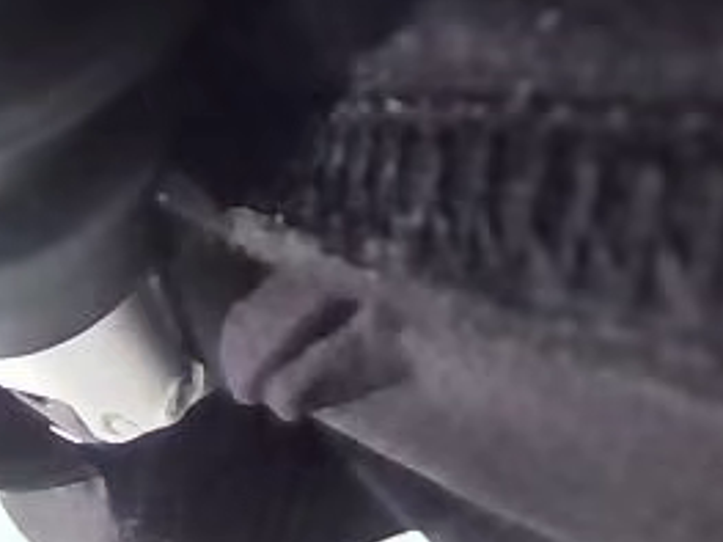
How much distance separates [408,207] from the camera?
0.214 feet

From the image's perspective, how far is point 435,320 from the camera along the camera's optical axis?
66 millimetres

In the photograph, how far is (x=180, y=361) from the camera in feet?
0.315

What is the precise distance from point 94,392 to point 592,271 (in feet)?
0.198

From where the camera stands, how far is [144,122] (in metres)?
0.072

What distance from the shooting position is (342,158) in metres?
0.070

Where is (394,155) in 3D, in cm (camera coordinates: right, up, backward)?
(0.2, 0.9, -6.7)

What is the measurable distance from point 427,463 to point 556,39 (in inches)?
1.69

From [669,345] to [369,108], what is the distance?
0.097 feet

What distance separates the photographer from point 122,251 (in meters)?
0.079

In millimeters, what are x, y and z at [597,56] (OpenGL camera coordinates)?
(15, 14, -56)

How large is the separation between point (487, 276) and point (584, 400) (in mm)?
11

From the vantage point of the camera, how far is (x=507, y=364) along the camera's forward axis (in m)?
0.064

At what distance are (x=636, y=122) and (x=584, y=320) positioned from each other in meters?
0.013

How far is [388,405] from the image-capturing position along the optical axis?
78 millimetres

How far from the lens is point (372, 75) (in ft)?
0.223

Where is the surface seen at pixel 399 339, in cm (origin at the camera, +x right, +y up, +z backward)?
(0.3, -0.6, -7.1)
